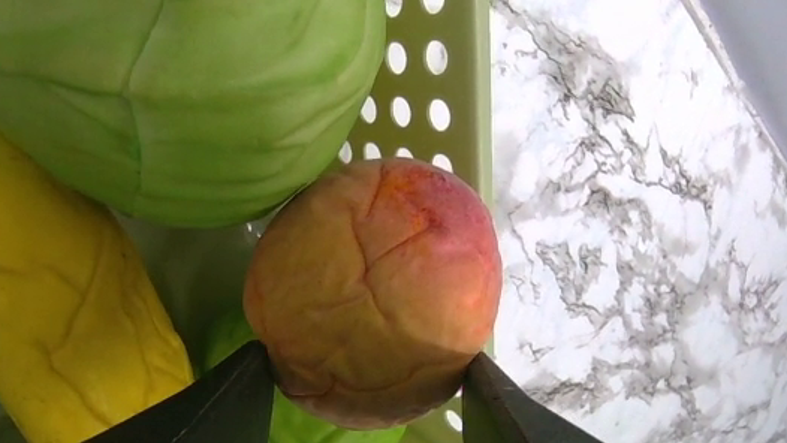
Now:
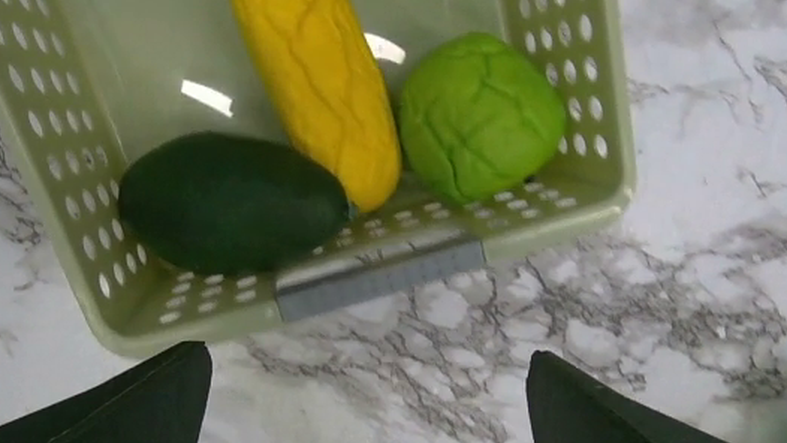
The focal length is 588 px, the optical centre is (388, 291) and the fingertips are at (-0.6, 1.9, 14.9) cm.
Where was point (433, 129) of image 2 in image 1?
[271, 439]
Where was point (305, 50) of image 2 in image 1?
[78, 361]
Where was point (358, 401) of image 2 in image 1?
out of view
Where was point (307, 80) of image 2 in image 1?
[81, 400]
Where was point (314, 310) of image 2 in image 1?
out of view
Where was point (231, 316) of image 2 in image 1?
out of view
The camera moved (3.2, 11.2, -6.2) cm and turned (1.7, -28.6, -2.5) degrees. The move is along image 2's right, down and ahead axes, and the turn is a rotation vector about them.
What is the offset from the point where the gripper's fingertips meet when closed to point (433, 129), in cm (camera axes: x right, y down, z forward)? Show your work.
Match in image 1: (271, 439)
Lens distortion: small
Corrected for the turn = (271, 439) rotated by (-1.7, 28.6, 2.5) degrees = (565, 463)
Shift in y = 463 - 129 = 334 px
Pixels from centre = 463 - 291 = 172 px
Depth = (focal length * move down - pixels from centre * move ahead) / shift = (588 * 11.2 - 172 * (-6.2)) / 334 = (6585.6 - (-1066.4)) / 334 = 7652 / 334 = 22.9 cm
Right of the camera = (x - centre x) * depth / focal length = (433 - 388) * 22.9 / 588 = 1.8 cm
Down from the camera = (y - centre y) * depth / focal length = (129 - 291) * 22.9 / 588 = -6.3 cm
Offset = (right, down, depth) - fingertips = (1.8, -6.3, 22.9) - (-0.6, 1.9, 14.9) = (2.4, -8.2, 8.0) cm
Between the fingers? no
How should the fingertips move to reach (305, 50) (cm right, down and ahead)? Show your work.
Match in image 1: (78, 361)
Lens distortion: small
Corrected for the turn = (78, 361) rotated by (-1.7, 28.6, 2.5) degrees = (393, 364)
Shift in y = 364 - 50 = 314 px
Pixels from centre = 364 - 291 = 73 px
Depth = (focal length * move down - pixels from centre * move ahead) / shift = (588 * 11.2 - 73 * (-6.2)) / 314 = (6585.6 - (-452.6)) / 314 = 7038.2 / 314 = 22.4 cm
Right of the camera = (x - centre x) * depth / focal length = (305 - 388) * 22.4 / 588 = -3.2 cm
Down from the camera = (y - centre y) * depth / focal length = (50 - 291) * 22.4 / 588 = -9.2 cm
Offset = (right, down, depth) - fingertips = (-3.2, -9.2, 22.4) - (-0.6, 1.9, 14.9) = (-2.6, -11.1, 7.5) cm
Between the fingers? no
